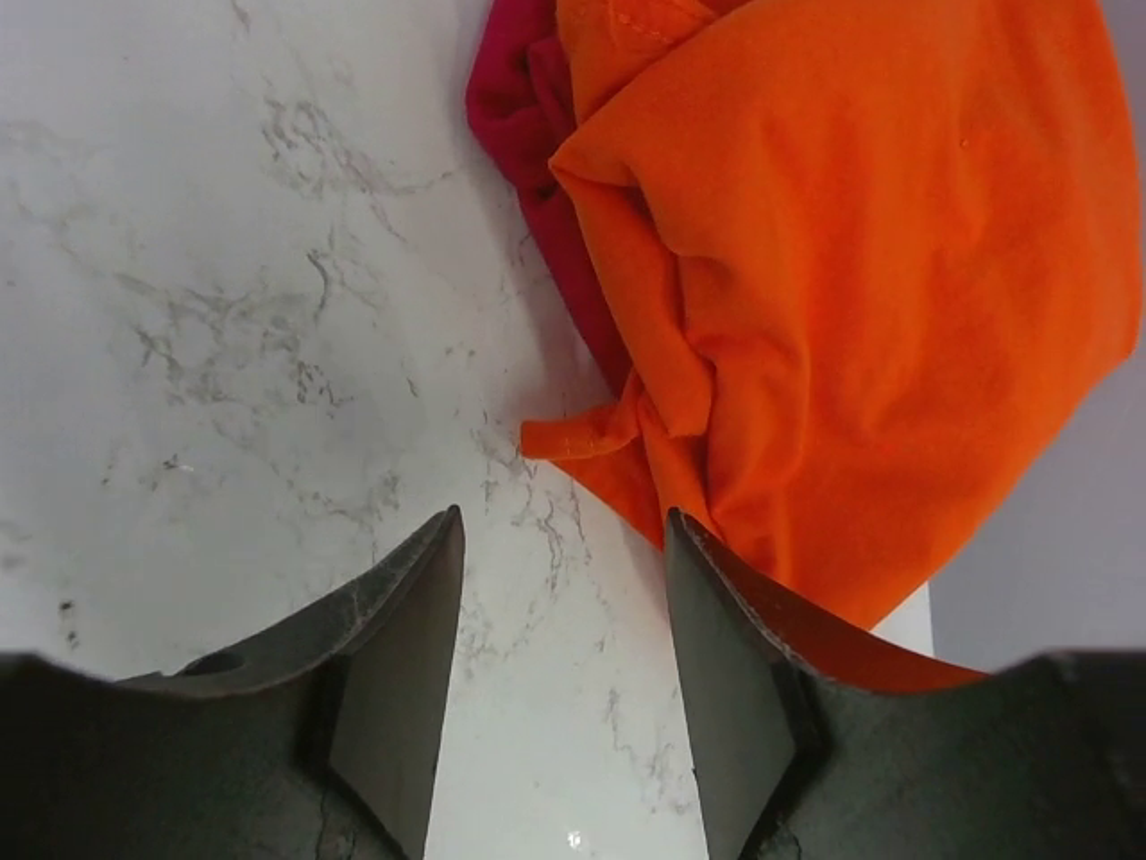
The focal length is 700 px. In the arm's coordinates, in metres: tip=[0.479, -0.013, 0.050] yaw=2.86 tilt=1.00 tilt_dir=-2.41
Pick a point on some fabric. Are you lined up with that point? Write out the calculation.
Fabric: pixel (856, 210)
Spot straight below the gripper: (471, 507)
Error right in the picture ≈ 0.071 m
Error up in the picture ≈ 0.072 m
Picture right, in the arm's axes = (cos(yaw), sin(yaw)) = (cos(2.86), sin(2.86)) = (-0.961, 0.278)
Picture up, in the arm's axes = (-sin(yaw), cos(yaw)) = (-0.278, -0.961)
Move = error right * picture right + error up * picture up = 0.071 * (-0.961, 0.278) + 0.072 * (-0.278, -0.961) = (-0.088, -0.049) m
Goal = tip + move = (0.479, -0.013) + (-0.088, -0.049) = (0.391, -0.062) m
Length of the move = sqrt((-0.088)^2 + (-0.049)^2) = 0.101 m
Lined up (within 0.02 m)? 0.101 >= 0.02, so no
